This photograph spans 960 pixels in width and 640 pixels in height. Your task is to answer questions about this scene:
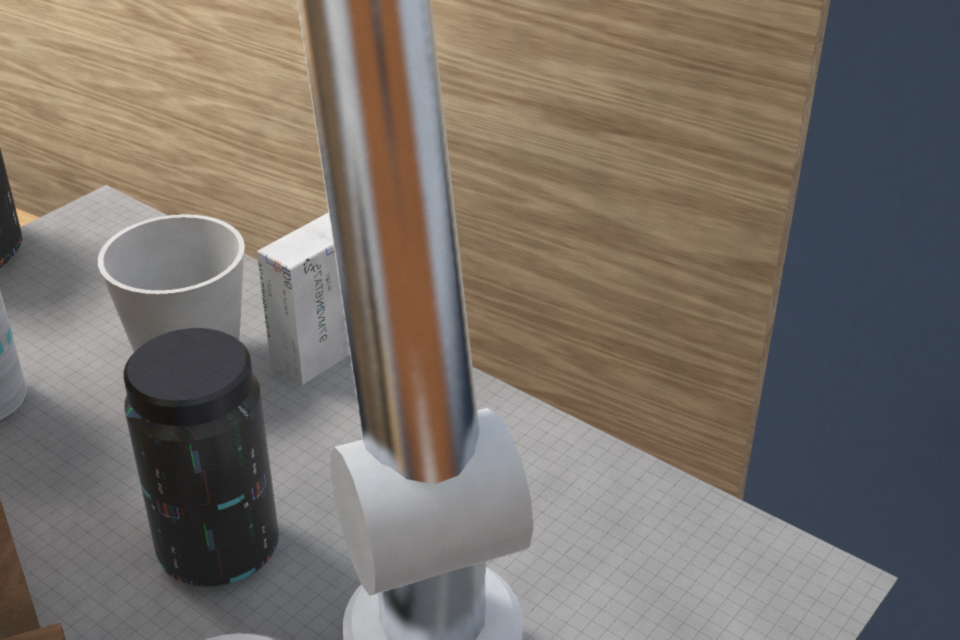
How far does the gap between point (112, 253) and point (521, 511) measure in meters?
0.340

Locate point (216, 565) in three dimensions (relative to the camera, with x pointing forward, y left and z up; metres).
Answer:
(0.606, 0.127, -0.118)

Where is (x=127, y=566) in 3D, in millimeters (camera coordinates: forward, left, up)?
(632, 177, -124)

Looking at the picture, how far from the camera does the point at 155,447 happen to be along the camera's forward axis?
563mm

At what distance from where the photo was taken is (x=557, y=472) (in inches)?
27.08

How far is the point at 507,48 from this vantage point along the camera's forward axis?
0.951 metres

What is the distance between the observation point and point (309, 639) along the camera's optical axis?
595mm

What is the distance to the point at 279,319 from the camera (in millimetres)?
730

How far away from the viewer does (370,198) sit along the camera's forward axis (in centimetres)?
44.9

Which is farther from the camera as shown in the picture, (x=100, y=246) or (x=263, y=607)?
(x=100, y=246)

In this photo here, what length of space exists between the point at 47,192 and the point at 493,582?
952mm

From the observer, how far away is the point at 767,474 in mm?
2027

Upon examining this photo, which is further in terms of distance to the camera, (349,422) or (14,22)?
(14,22)

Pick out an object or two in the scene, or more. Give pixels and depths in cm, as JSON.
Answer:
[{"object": "box", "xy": [303, 302], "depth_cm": 71.7}, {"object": "cup", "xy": [172, 266], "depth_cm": 75.9}]

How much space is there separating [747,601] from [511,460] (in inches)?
7.20

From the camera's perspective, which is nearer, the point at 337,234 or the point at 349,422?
the point at 337,234

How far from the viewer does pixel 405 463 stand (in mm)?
488

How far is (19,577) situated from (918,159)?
2639mm
